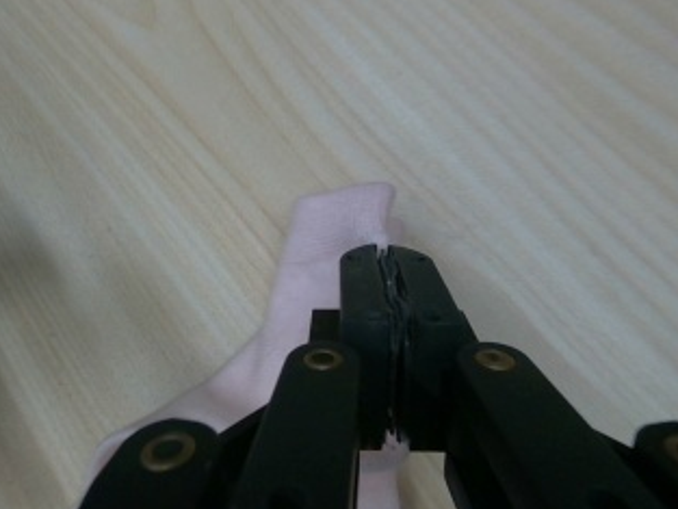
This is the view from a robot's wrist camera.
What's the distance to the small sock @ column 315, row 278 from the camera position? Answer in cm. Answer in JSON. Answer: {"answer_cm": 12.1}
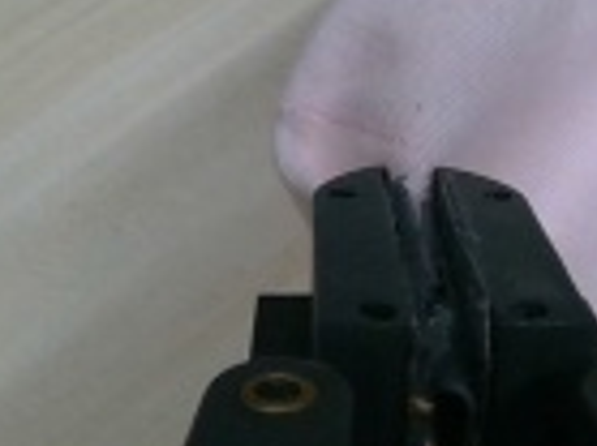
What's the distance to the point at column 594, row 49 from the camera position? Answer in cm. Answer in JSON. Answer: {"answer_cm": 11.7}
